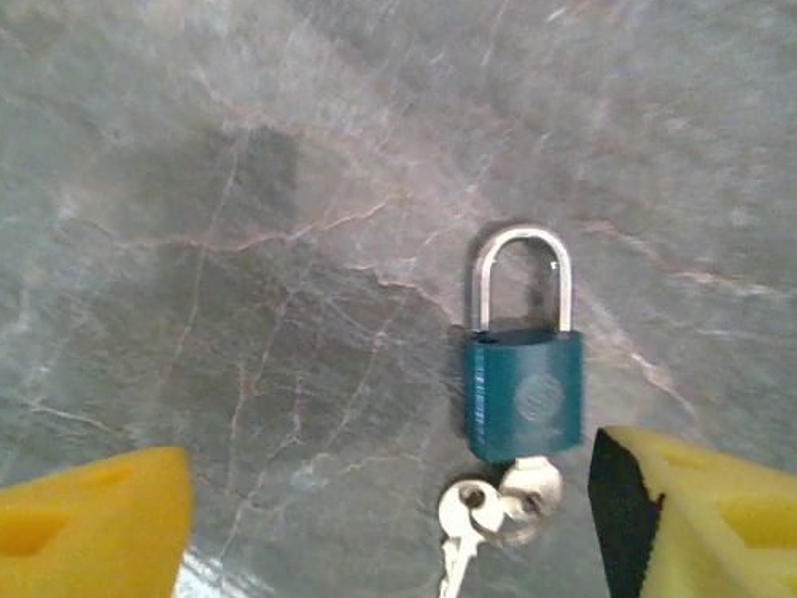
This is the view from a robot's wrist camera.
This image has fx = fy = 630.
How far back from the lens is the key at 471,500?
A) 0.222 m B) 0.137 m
B
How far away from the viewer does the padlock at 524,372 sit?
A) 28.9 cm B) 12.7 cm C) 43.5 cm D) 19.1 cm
B
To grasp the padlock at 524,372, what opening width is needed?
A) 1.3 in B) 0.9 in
B
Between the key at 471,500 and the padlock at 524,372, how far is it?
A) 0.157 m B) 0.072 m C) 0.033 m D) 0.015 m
C
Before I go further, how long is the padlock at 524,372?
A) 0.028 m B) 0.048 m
B
